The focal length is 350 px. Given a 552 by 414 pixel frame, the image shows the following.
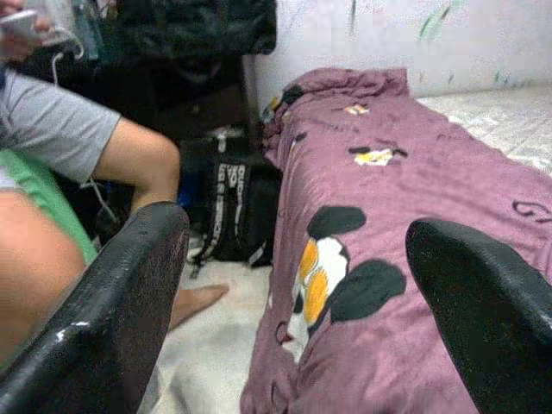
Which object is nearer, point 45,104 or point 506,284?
point 506,284

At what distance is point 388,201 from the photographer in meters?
0.599

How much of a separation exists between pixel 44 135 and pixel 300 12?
3.373 feet

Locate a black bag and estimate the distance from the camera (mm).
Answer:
[228, 212], 1151 mm

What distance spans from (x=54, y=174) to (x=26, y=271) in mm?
422

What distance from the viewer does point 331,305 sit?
17.15 inches

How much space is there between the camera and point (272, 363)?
0.595 m

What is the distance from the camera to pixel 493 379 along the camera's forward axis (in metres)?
0.067

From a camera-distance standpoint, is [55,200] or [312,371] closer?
[312,371]

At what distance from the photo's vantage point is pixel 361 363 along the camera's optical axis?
0.325m

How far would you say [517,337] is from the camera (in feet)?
0.198

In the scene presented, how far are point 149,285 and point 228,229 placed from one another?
1097 mm

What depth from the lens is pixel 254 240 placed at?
1148 millimetres

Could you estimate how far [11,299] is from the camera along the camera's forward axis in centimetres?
39.8

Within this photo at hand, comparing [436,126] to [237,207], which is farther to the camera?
[237,207]

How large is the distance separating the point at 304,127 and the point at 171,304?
102.8cm

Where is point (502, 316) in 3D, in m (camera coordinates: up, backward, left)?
(-0.020, -0.064, -0.041)

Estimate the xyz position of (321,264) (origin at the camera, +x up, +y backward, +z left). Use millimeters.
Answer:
(-85, -510, -62)
